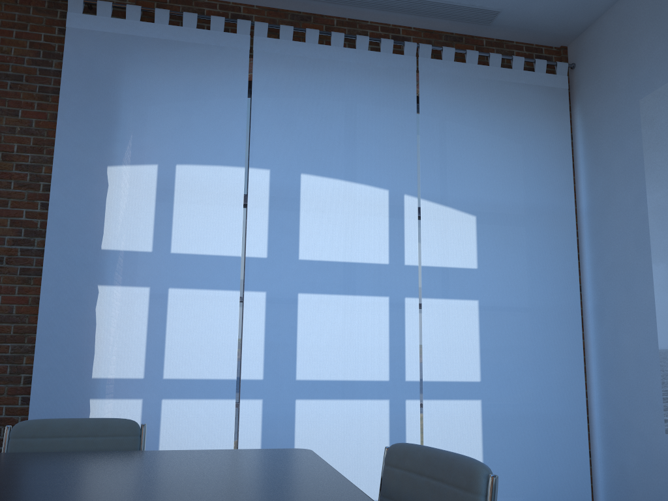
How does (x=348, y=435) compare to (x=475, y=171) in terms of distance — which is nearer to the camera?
(x=348, y=435)

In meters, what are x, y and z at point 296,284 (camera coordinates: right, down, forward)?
(-0.27, 0.08, 4.21)

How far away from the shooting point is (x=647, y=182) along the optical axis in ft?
13.4

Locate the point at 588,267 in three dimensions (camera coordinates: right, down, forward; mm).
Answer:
(2069, -52, 4706)

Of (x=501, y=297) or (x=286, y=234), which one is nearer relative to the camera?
(x=286, y=234)

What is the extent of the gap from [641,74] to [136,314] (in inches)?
157

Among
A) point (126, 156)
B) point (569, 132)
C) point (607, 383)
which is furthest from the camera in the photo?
point (569, 132)

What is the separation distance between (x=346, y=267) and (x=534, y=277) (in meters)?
1.55

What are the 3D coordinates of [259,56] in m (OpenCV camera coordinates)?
(-0.57, -1.67, 4.43)

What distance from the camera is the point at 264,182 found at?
428cm

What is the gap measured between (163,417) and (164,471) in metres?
2.12

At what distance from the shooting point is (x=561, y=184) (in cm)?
481

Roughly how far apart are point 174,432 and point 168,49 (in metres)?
2.76

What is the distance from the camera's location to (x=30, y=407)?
3.72 metres

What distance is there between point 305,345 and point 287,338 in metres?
0.14

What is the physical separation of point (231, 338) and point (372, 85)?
226cm

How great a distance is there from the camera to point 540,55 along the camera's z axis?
16.7ft

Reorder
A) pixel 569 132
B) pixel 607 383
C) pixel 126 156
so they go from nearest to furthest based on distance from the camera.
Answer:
pixel 126 156 → pixel 607 383 → pixel 569 132

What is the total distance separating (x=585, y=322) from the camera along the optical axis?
15.4 ft

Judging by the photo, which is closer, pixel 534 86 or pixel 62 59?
pixel 62 59

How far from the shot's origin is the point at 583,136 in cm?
485

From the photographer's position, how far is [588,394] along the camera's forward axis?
15.2 ft

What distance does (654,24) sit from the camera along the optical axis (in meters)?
4.10
